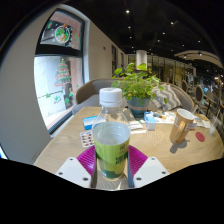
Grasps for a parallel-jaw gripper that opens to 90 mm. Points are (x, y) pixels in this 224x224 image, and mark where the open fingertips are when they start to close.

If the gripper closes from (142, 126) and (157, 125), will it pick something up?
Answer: Yes

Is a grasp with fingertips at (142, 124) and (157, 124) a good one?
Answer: Yes

